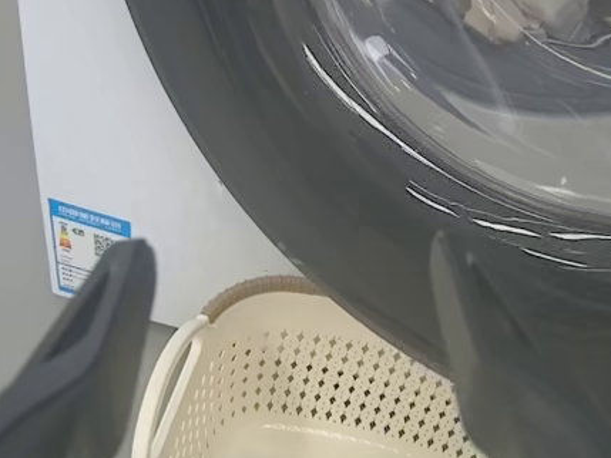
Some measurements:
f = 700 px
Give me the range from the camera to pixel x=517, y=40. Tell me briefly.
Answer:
About 16.3 in from the camera.
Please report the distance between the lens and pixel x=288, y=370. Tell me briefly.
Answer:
Somewhere near 21.6 in.
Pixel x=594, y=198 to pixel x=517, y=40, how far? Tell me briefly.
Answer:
Around 4.2 in, point to point.
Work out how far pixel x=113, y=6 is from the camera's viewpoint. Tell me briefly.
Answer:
Maybe 15.4 in.
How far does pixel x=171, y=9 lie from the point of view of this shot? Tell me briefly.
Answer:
The depth is 14.0 in.
